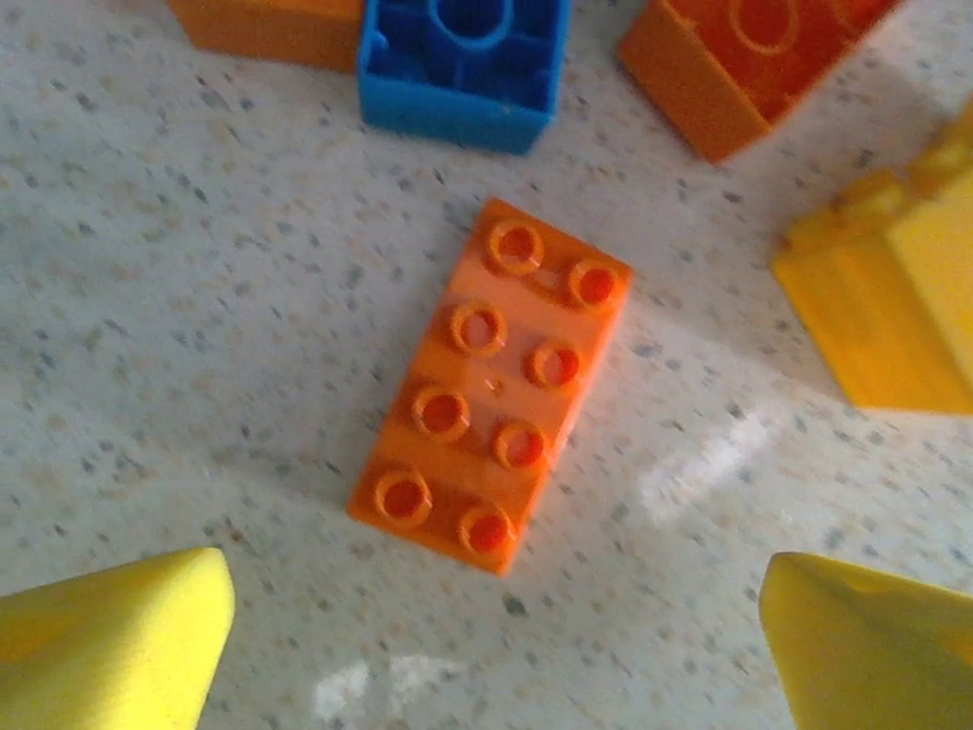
You're looking through the wrist camera. How would you move to aim straight at the taller yellow brick @ (873,269)?
Answer: 6.7 cm to the right and 4.0 cm up
fingertips to the taller yellow brick @ (873,269), forward component along the tool axis only?
Answer: 3.5 cm
